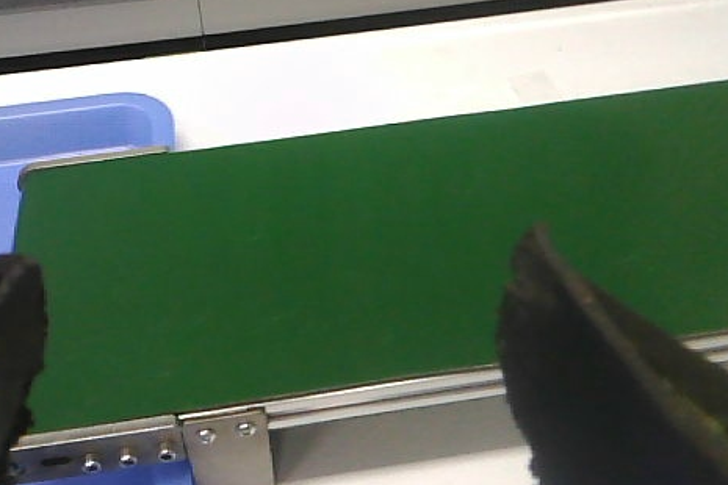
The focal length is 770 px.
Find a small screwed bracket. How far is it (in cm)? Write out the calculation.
Pixel: (227, 446)
Edge pixels: (190, 460), (270, 447)
Size in the image = sqrt((270 - 190)^2 + (460 - 447)^2) = 81 px
Actual size ≈ 3.3 cm
Depth = focal length * actual size / size in the image = 770 * 3.3 / 81 = 31.4 cm
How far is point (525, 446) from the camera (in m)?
0.35
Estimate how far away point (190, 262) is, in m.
0.36
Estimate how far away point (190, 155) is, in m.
0.41
